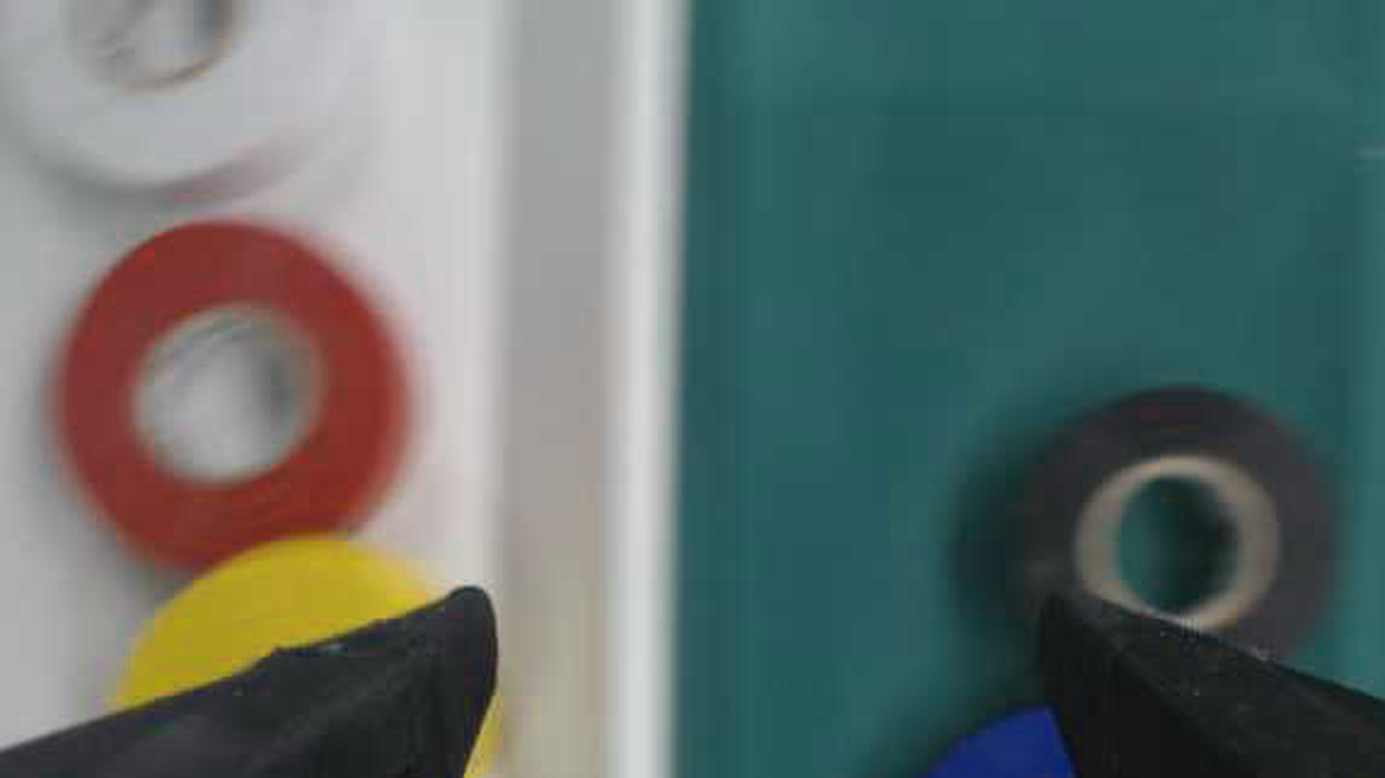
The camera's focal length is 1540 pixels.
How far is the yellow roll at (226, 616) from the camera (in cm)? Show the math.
Real size ~ 5.4 cm
Endpoints: (134, 650), (391, 558)
Size in the image = sqrt((391 - 134)**2 + (650 - 558)**2) = 273 px
Depth = focal length * real size / size in the image = 1540 * 5.4 / 273 = 30.5 cm
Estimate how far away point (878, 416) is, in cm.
34.4
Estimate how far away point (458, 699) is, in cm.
15.3
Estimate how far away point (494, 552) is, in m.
0.34
